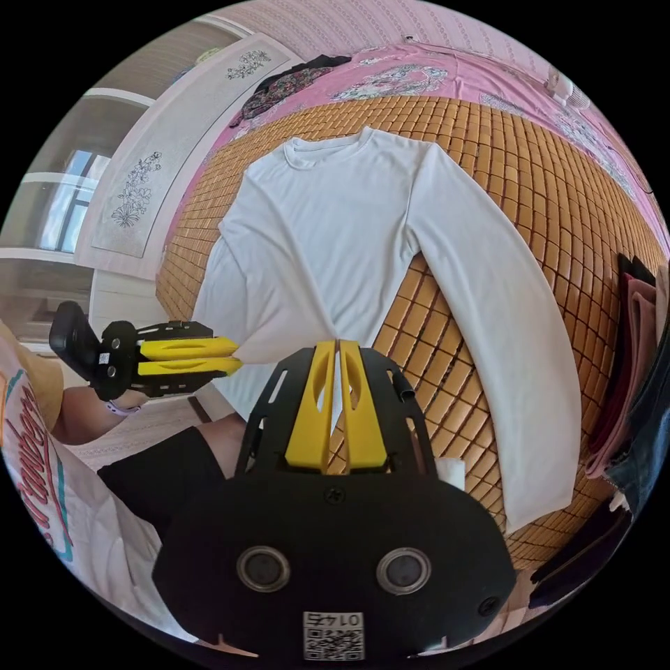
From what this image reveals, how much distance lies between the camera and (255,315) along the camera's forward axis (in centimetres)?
32.5

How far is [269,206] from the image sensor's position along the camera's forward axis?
0.330 m

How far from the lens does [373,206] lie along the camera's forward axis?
239mm

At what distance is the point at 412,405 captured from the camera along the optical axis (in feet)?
0.245

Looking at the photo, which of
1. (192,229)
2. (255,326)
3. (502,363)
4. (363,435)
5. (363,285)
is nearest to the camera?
(363,435)

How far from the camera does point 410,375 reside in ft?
0.708

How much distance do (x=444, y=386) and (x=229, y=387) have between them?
38.3 cm

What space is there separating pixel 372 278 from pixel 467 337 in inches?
5.30

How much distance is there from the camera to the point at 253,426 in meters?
0.067

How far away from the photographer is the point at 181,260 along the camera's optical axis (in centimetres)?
54.4

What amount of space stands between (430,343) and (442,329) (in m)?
0.021

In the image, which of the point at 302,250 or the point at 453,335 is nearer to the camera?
the point at 453,335

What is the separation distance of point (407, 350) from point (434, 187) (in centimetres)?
22.9

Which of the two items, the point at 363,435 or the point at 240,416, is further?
the point at 240,416

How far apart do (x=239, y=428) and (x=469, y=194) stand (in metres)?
0.560

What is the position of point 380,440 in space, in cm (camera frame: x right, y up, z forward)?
(1.6, -3.5, 6.3)

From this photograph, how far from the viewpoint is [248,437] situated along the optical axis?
2.50 inches

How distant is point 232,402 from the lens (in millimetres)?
362

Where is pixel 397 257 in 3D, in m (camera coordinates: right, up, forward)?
(0.076, 0.103, 0.221)

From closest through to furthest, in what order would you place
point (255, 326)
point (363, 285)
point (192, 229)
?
point (363, 285) → point (255, 326) → point (192, 229)

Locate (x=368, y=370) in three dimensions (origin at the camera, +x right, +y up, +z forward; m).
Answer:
(0.016, -0.014, 0.092)

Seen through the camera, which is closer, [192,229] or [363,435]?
[363,435]

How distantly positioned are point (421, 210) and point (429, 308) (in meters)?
0.134
